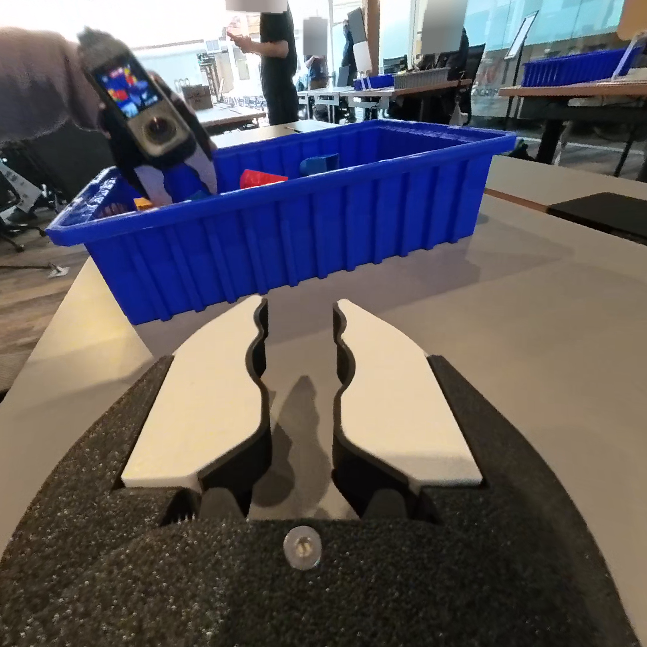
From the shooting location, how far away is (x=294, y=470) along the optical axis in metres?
0.173

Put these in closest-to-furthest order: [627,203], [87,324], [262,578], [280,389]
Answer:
[262,578] → [280,389] → [87,324] → [627,203]

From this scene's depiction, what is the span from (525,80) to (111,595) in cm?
239.9

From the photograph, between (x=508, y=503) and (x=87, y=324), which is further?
(x=87, y=324)

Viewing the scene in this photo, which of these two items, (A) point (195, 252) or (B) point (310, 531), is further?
(A) point (195, 252)

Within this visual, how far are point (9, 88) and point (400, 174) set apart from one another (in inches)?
14.07

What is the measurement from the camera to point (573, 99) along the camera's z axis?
1.712 meters

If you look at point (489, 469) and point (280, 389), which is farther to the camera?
point (280, 389)

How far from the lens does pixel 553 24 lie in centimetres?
364.1

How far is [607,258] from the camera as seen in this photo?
0.323m

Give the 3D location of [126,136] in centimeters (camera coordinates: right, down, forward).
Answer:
(-19.5, -18.4, 30.5)

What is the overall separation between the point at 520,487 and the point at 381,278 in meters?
0.276

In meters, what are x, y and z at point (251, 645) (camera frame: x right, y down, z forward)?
(-0.009, 0.039, 0.039)

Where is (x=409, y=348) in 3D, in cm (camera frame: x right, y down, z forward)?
(2.5, 0.7, 9.8)

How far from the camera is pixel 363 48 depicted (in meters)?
2.937

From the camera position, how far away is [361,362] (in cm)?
9.2

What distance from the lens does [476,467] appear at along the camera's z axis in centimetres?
6.6

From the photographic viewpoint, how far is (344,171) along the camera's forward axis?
0.274 meters

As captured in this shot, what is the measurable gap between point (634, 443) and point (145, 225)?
13.00 inches

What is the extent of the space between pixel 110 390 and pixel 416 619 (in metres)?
0.254

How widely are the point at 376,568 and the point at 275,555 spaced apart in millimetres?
15

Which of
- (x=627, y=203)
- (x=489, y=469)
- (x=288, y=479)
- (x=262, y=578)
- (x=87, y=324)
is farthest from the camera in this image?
(x=627, y=203)

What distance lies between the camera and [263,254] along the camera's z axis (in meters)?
0.300
